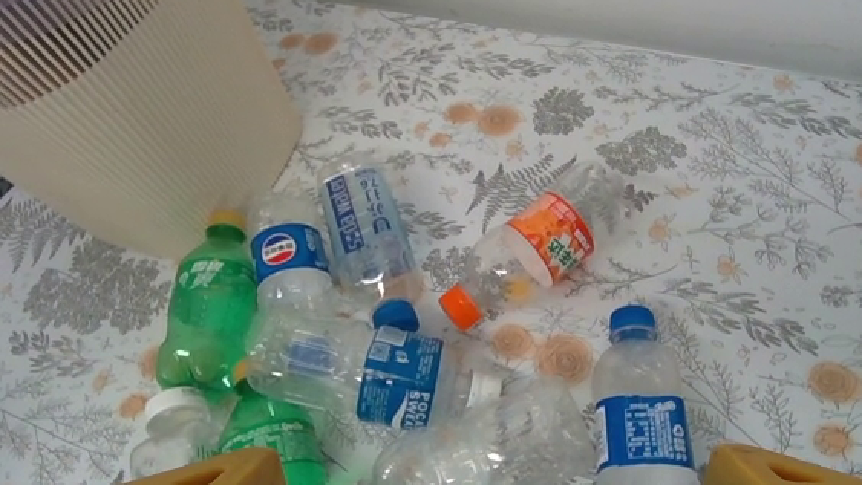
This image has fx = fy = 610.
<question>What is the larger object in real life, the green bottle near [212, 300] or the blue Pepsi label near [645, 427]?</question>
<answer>The green bottle</answer>
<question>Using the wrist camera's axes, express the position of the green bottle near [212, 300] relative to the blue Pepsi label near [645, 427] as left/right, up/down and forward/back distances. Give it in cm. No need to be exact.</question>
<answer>Left by 30 cm; up by 6 cm; forward by 11 cm</answer>
